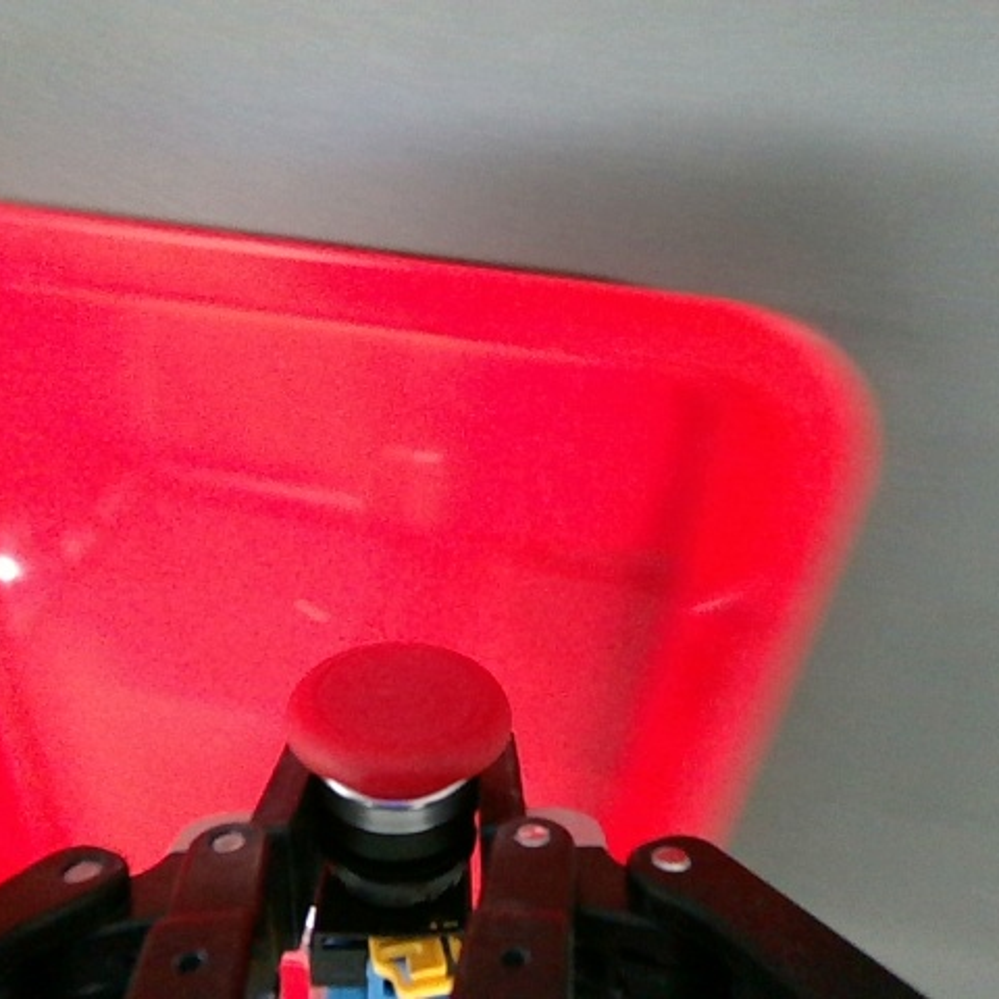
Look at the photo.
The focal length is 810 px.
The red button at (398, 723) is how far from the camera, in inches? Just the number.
5.4

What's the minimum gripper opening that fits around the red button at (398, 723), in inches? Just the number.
1.5

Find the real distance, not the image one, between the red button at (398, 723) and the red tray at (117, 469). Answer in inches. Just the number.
5.2

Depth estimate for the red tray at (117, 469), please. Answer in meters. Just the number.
0.225

